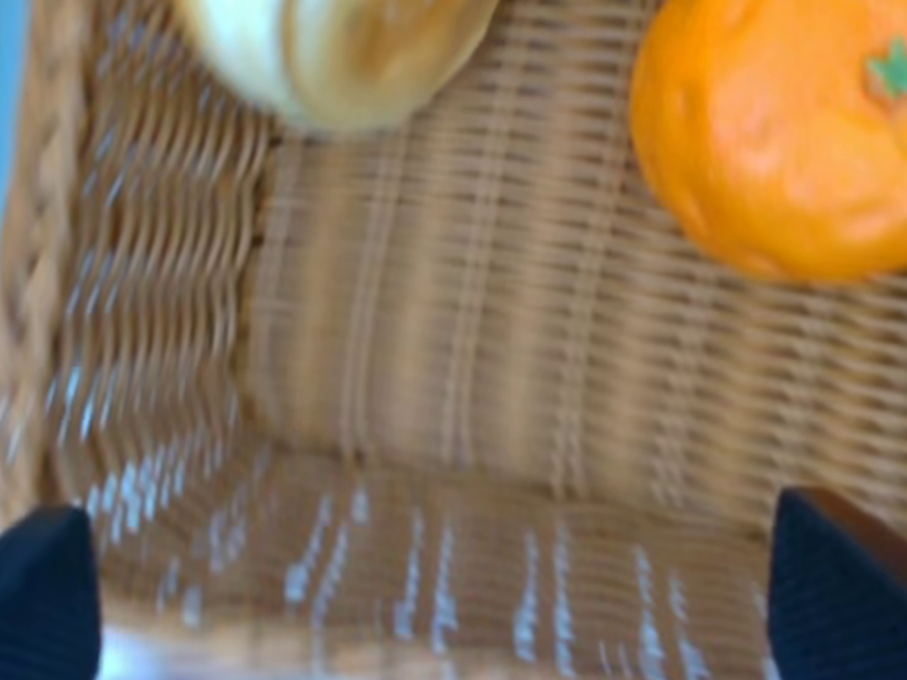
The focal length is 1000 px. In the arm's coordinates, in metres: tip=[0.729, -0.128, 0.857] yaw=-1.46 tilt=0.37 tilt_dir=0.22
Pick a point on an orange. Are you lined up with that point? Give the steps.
Orange: pixel (782, 115)
Going straight down, the gripper lands at: (437, 402)
Gap right in the image ~ 0.067 m
Gap up in the image ~ 0.063 m
Image right, in the arm's axes = (cos(yaw), sin(yaw)) = (cos(-1.46), sin(-1.46)) = (0.111, -0.994)
Image up, in the arm's axes = (-sin(yaw), cos(yaw)) = (0.994, 0.111)
Move = gap right * image right + gap up * image up = 0.067 * (0.111, -0.994) + 0.063 * (0.994, 0.111) = (0.070, -0.060) m
Goal = tip + move = (0.729, -0.128) + (0.070, -0.060) = (0.799, -0.188) m
Length of the move = sqrt(0.070**2 + (-0.060)**2) = 0.092 m
Lined up (within 0.02 m)? 0.092 >= 0.02, so no
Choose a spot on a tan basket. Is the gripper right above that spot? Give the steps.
Tan basket: pixel (407, 407)
Going straight down, the gripper lands at: (437, 402)
Gap right in the image ~ -0.008 m
Gap up in the image ~ -0.001 m
Image right, in the arm's axes = (cos(yaw), sin(yaw)) = (cos(-1.46), sin(-1.46)) = (0.111, -0.994)
Image up, in the arm's axes = (-sin(yaw), cos(yaw)) = (0.994, 0.111)
Move = gap right * image right + gap up * image up = -0.008 * (0.111, -0.994) + (-0.001) * (0.994, 0.111) = (-0.002, 0.008) m
Goal = tip + move = (0.729, -0.128) + (-0.002, 0.008) = (0.727, -0.120) m
Length of the move = sqrt((-0.002)**2 + 0.008**2) = 0.008 m
Lined up (within 0.02 m)? 0.008 < 0.02, so yes
